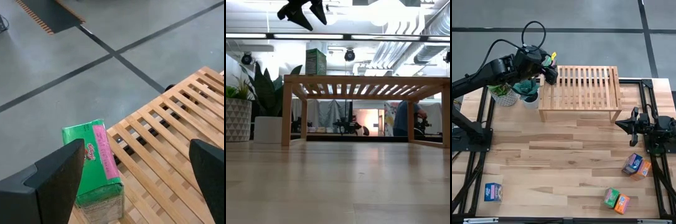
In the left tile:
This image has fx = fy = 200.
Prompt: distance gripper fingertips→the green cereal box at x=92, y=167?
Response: approx. 7.1 centimetres

